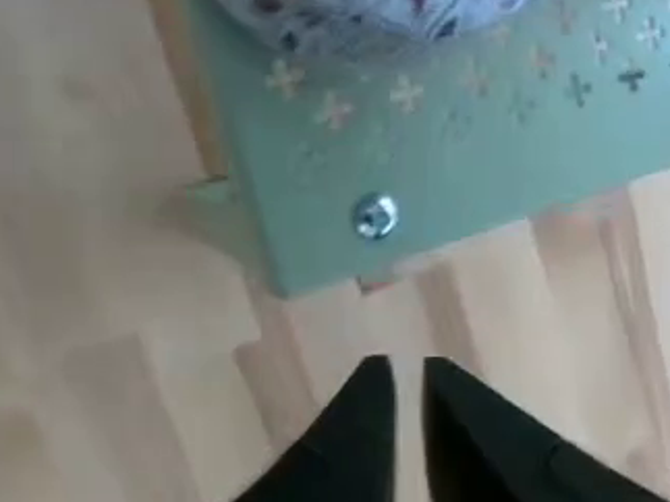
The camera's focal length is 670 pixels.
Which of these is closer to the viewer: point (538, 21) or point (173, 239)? point (538, 21)
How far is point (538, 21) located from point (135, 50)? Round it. about 15 centimetres
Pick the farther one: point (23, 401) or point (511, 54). point (23, 401)
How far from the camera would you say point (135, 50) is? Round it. about 25 centimetres
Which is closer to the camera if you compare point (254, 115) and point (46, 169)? point (254, 115)
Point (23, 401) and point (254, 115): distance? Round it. about 17 centimetres
